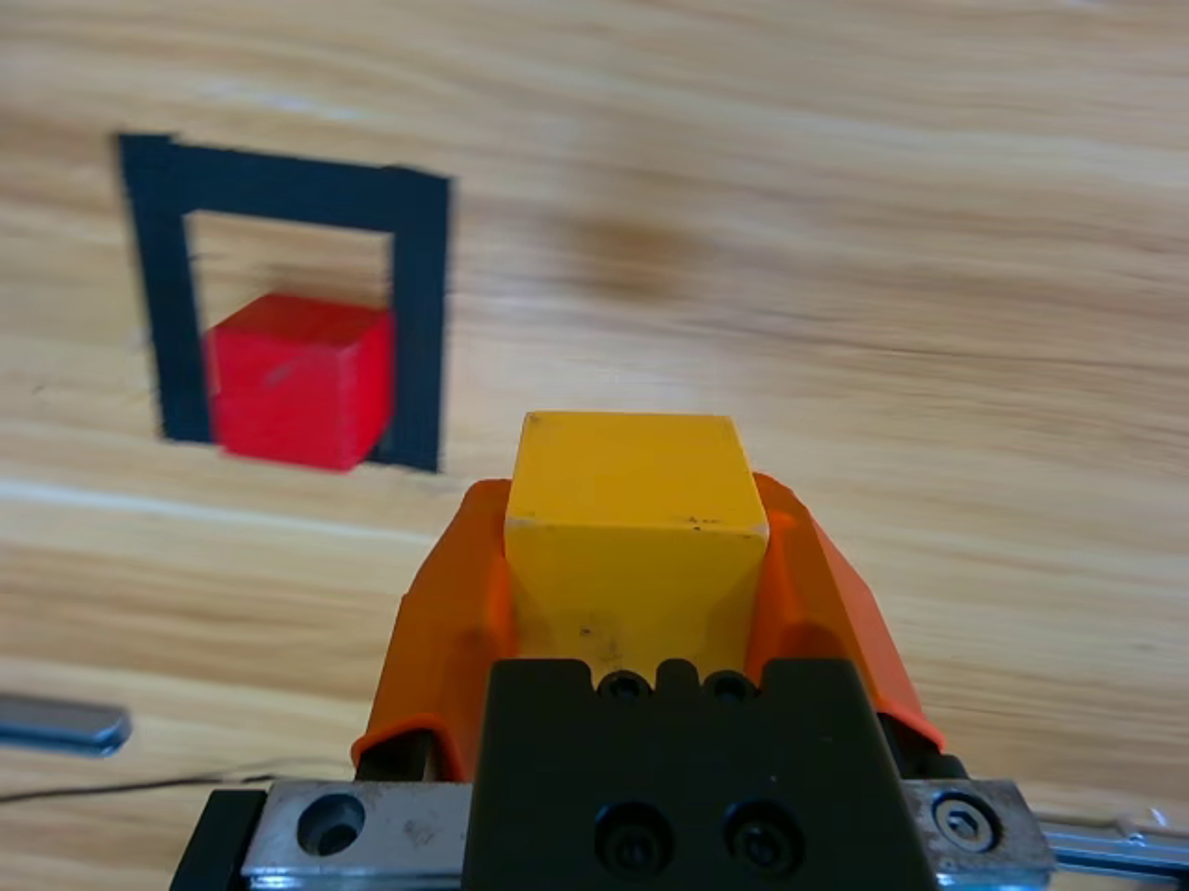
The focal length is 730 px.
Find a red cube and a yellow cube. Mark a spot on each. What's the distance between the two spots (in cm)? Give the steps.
Red cube: at (303, 375), depth ≈ 20.4 cm
Yellow cube: at (638, 524), depth ≈ 11.4 cm
Offset in the image plane ≈ 9.5 cm
Depth offset = 20.4 - 11.4 = 9.0 cm
Distance = √(offset in the image plane² + depth offset²) = √(9.5² + 9.0²) = 13.1 cm
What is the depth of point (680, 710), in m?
0.076
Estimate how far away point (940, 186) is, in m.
0.212
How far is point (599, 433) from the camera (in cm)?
13.6
